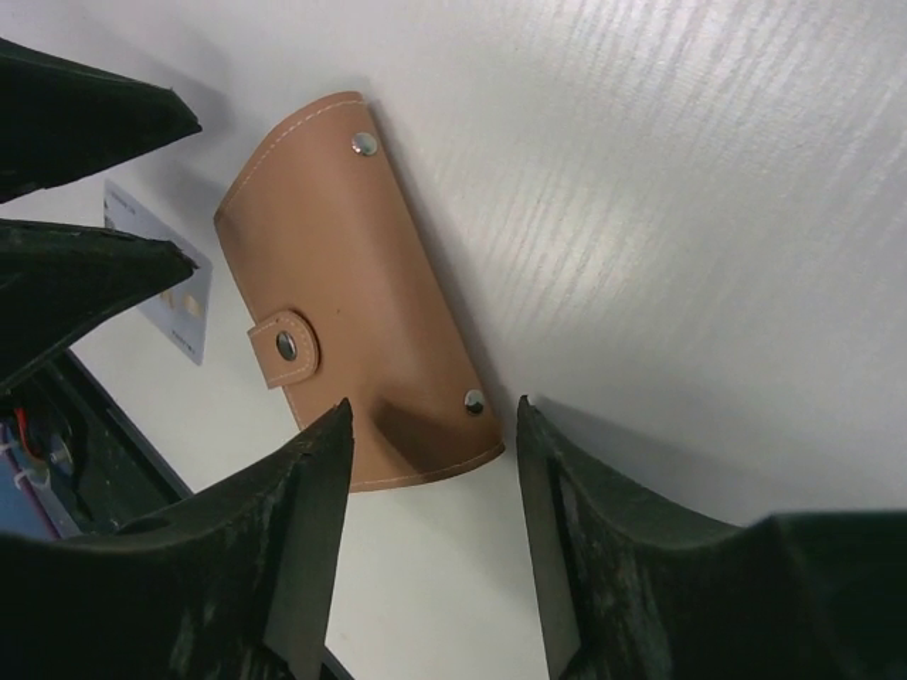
Question: Measure longest side of the tan-brown leather fold-over card holder. Tell me briefly.
Answer: My estimate is 10.4 cm.

Question: The tan-brown leather fold-over card holder vs the pale grey credit card, which is nearer the lens? Tell me briefly.
Answer: The tan-brown leather fold-over card holder is the nearer one.

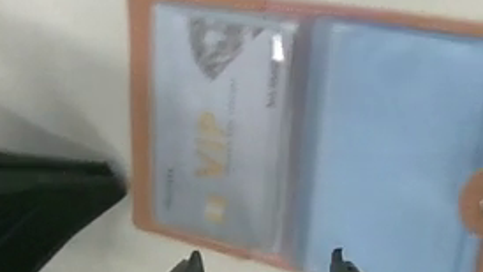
Question: Measure longest side of the pale grey VIP credit card. Tell me briefly.
Answer: My estimate is 9.0 cm.

